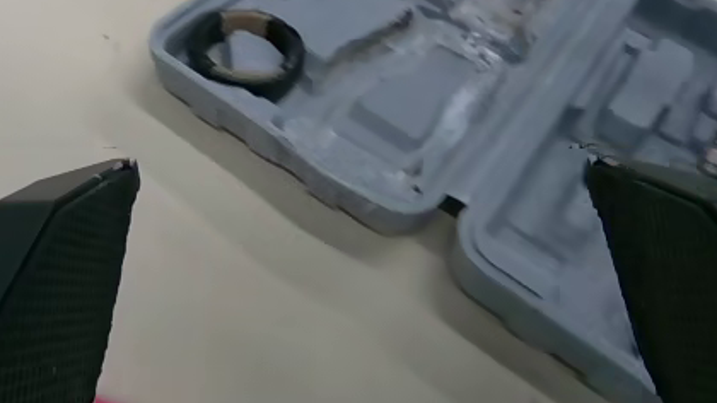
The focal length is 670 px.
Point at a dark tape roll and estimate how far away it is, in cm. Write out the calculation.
Pixel: (214, 26)
Edges: (191, 30), (301, 67)
Size in the image = √((301 − 191)² + (67 − 30)²) = 116 px
Actual size ≈ 4.3 cm
Depth = focal length × actual size / size in the image = 670 × 4.3 / 116 = 24.8 cm
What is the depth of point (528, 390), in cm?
19.0
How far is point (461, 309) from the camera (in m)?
0.204
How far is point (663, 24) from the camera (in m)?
0.308
